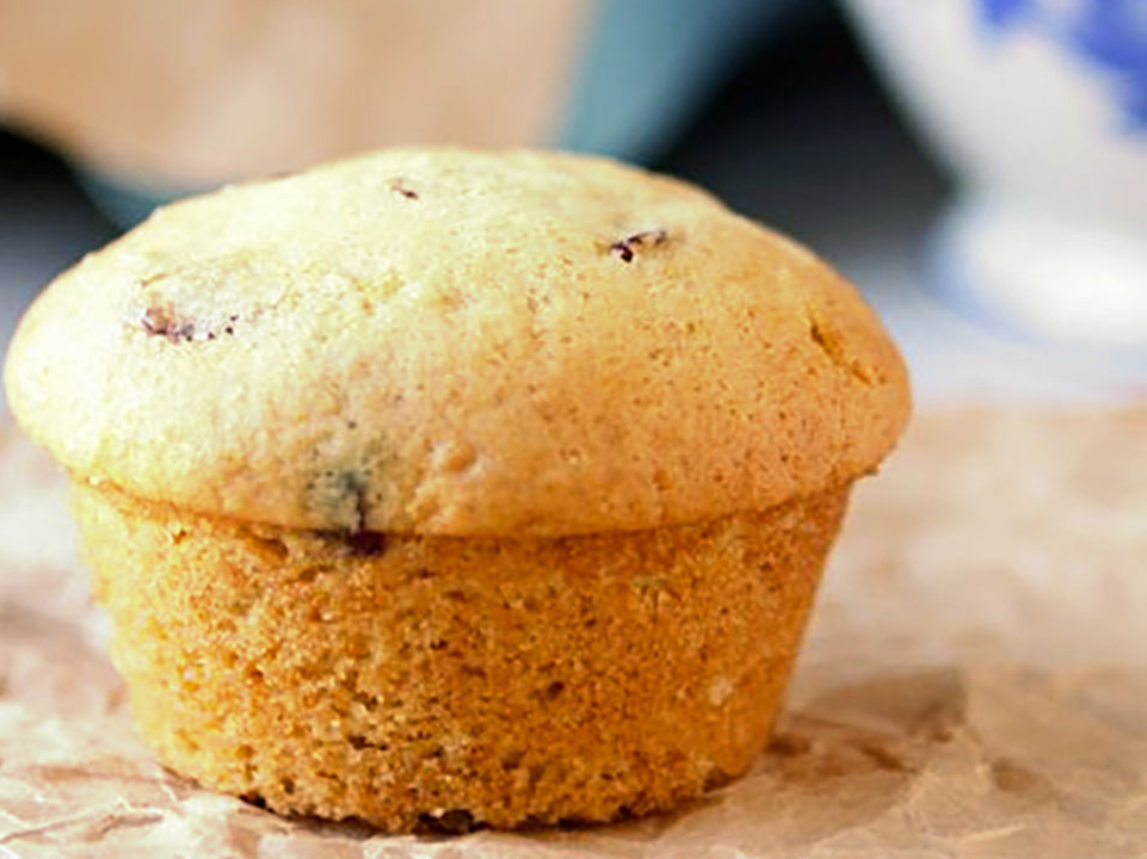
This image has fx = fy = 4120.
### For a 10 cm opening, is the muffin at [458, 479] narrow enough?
yes

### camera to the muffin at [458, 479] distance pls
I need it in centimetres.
32.8 cm

